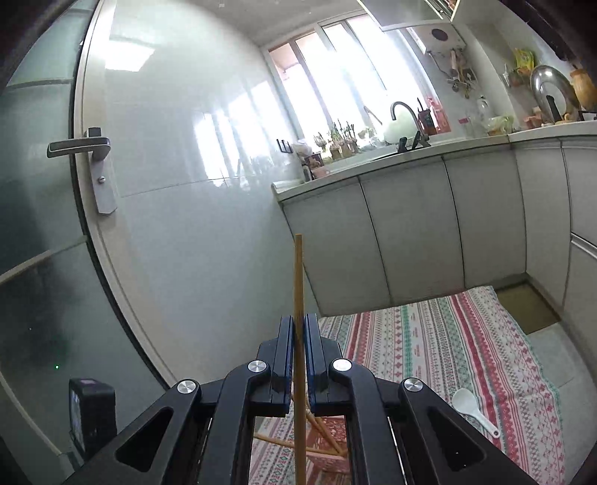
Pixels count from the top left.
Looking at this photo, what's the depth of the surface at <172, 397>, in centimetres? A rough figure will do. The surface at <172, 397> sits about 6 centimetres away.
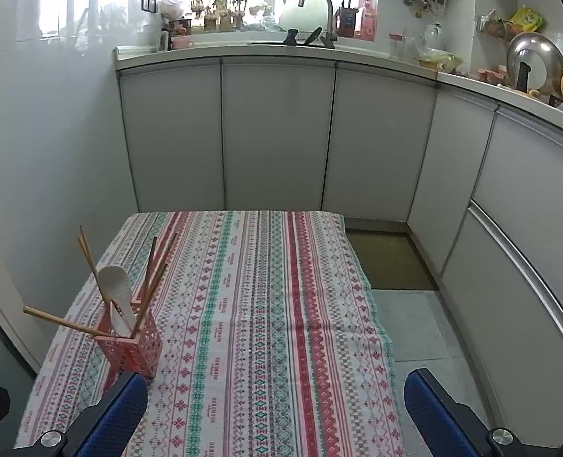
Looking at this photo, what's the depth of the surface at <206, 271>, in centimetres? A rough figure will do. The surface at <206, 271> sits about 65 centimetres away.
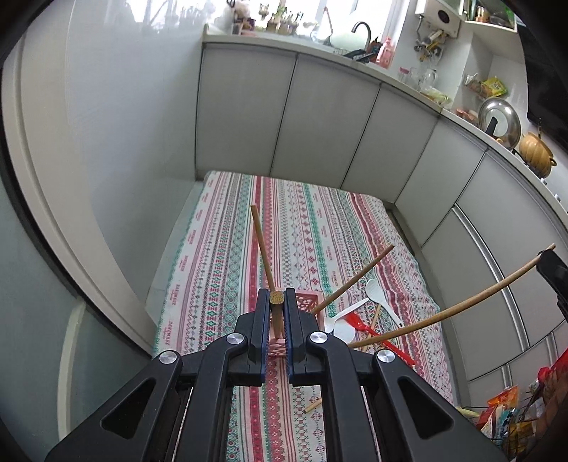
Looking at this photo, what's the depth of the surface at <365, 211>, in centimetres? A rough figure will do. The surface at <365, 211> sits about 66 centimetres away.
